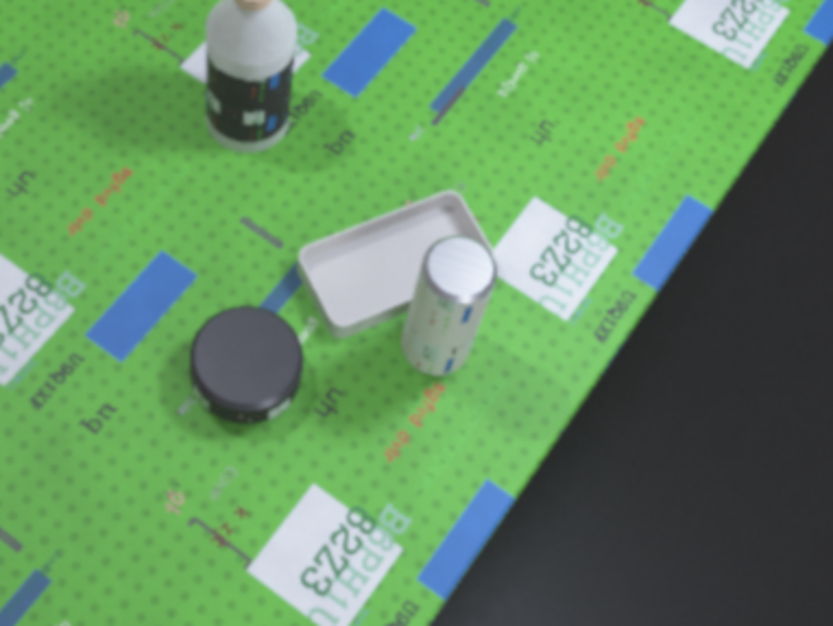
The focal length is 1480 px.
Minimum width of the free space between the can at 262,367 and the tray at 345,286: 3 centimeters
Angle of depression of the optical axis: 63°
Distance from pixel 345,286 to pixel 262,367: 11 centimeters
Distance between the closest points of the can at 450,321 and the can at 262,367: 8 centimeters
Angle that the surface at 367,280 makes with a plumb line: 90°
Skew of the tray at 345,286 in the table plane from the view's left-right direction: 27°
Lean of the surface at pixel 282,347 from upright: 90°
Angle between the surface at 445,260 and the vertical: 90°
